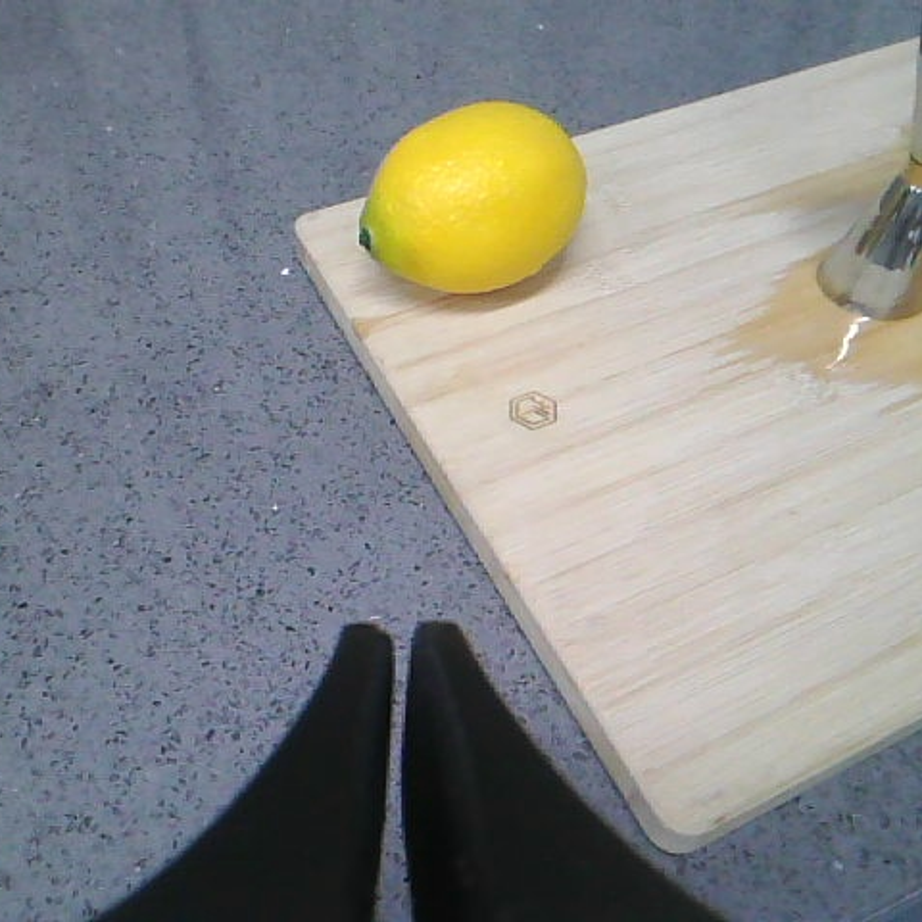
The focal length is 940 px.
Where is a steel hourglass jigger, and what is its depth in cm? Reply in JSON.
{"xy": [921, 173], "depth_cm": 32.8}
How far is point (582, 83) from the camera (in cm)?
49.7
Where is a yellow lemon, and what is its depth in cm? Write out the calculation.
Location: (477, 198)
Edge pixels: (385, 160), (572, 235)
Apparent size = sqrt((572 - 385)^2 + (235 - 160)^2) = 201 px
Physical size: about 7.3 cm
Distance from the camera = focal length * physical size / apparent size = 940 * 7.3 / 201 = 34.1 cm
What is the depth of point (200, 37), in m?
0.53
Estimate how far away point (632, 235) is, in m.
0.39
